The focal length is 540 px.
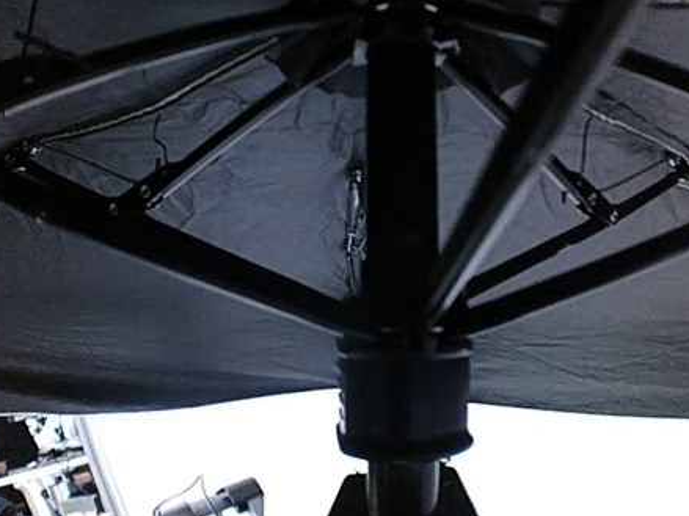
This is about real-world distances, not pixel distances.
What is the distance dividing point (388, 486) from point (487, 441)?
742 mm

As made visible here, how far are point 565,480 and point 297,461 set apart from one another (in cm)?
40.7

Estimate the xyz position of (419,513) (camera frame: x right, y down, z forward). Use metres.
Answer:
(0.011, 0.040, 0.077)

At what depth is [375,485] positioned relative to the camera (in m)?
0.080

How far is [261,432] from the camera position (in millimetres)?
783

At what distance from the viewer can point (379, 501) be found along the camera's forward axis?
79 millimetres

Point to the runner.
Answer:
(404, 396)

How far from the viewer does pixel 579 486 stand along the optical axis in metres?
0.727

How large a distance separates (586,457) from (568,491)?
6.0cm

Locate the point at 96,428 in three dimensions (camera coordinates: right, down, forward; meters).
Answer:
(-0.413, 0.286, 0.807)

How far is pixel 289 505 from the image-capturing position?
0.767 m

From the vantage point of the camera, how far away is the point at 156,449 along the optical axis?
0.795m

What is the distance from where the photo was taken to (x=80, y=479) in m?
0.956

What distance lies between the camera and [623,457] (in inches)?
28.54
